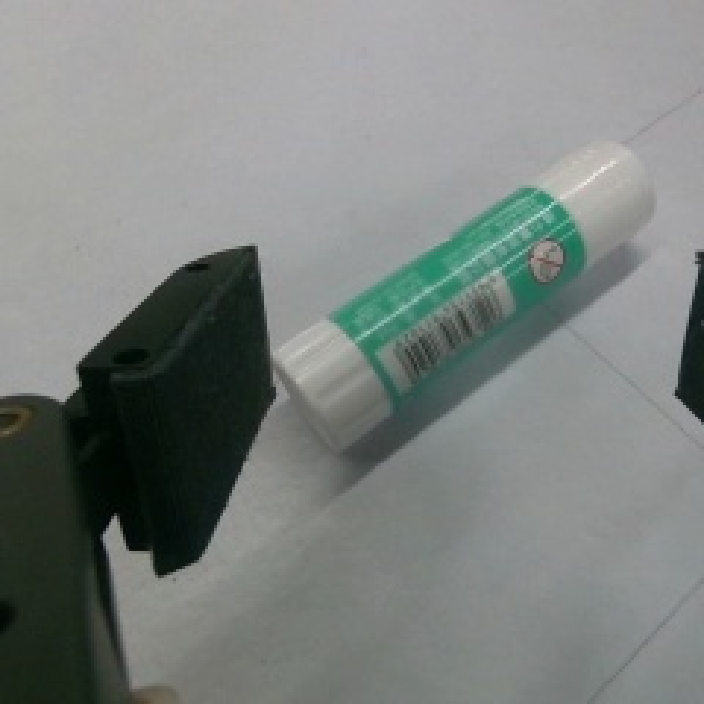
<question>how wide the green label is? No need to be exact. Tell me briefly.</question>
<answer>22 mm or so.</answer>
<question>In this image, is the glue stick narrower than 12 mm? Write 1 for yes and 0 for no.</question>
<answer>0</answer>
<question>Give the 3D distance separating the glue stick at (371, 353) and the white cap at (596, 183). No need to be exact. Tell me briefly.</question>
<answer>67 mm or so.</answer>
